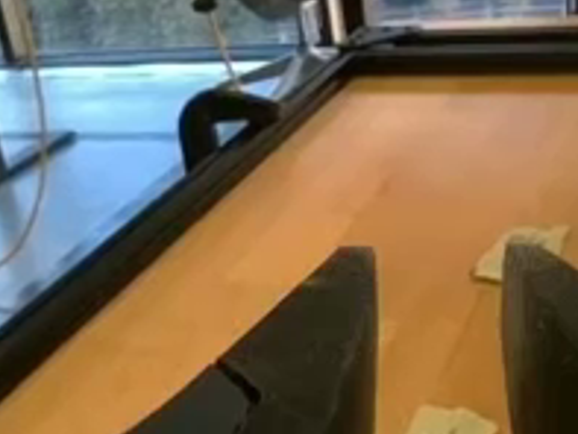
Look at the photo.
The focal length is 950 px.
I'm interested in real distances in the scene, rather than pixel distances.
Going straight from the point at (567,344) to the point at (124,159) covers 314.1 cm.
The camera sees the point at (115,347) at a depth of 48.0 cm.
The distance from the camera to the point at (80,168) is 314.7 cm.
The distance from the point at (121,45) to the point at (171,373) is 341.2 cm.
